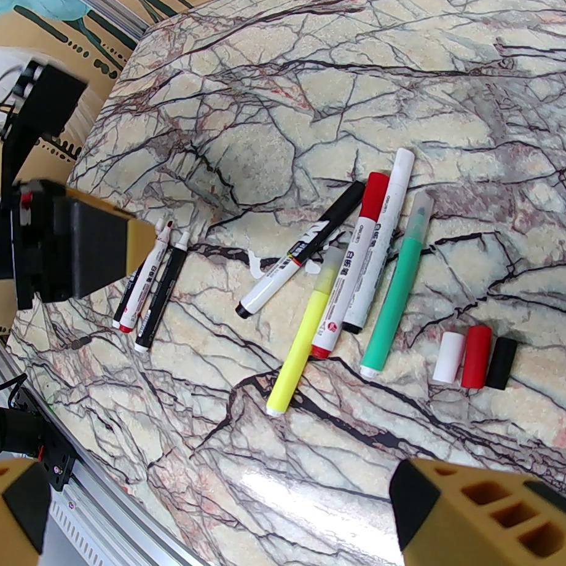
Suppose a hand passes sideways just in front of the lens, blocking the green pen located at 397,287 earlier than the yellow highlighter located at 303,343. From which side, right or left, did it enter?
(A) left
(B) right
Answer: (B)
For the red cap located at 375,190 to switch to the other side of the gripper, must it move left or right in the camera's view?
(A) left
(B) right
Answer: (A)
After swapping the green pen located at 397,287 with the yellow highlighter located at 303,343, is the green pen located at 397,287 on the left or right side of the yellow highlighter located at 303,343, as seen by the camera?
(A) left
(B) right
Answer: (A)
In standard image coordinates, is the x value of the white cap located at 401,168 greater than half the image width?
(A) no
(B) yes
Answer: (B)
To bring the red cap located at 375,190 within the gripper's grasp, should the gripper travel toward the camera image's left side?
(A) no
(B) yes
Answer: (A)
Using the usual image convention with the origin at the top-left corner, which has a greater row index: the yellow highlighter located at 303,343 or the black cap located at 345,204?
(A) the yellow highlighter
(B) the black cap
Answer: (A)
